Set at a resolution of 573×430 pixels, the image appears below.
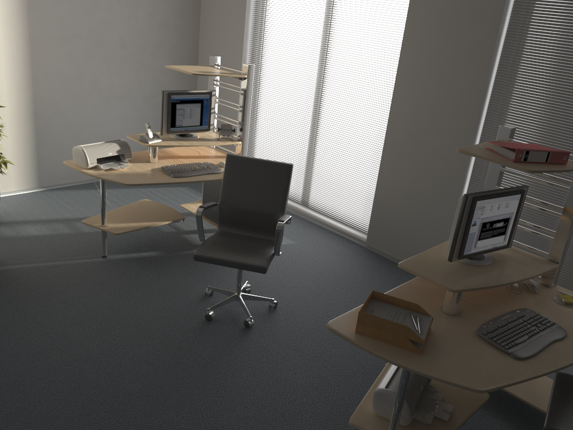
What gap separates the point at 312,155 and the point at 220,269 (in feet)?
5.63

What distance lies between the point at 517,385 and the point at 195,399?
6.21ft

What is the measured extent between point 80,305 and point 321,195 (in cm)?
268

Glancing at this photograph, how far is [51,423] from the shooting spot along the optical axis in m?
2.70

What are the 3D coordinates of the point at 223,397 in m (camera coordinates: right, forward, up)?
(-0.35, 3.01, -1.03)

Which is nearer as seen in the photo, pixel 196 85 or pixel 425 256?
pixel 425 256

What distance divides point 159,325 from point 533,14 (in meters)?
3.37

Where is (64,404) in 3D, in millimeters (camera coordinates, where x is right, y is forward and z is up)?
(-1175, 2834, -1003)

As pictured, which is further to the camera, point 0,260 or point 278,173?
point 0,260

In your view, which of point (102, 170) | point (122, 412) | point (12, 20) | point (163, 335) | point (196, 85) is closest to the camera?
point (122, 412)

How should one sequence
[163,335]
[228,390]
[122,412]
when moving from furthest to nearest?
[163,335] → [228,390] → [122,412]

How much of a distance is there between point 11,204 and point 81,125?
109 cm

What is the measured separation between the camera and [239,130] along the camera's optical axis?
4.80 metres

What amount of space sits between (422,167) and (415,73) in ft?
2.58

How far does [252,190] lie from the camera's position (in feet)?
12.4

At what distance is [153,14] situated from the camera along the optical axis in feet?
19.0

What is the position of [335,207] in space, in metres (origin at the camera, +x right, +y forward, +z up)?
(0.50, 5.39, 0.07)

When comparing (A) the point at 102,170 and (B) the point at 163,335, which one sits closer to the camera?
(B) the point at 163,335

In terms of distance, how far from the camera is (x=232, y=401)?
9.81 feet

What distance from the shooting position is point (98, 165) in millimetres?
4154

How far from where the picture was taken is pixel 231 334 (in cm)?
357

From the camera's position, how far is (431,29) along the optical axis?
4.22 meters

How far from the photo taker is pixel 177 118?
4540mm
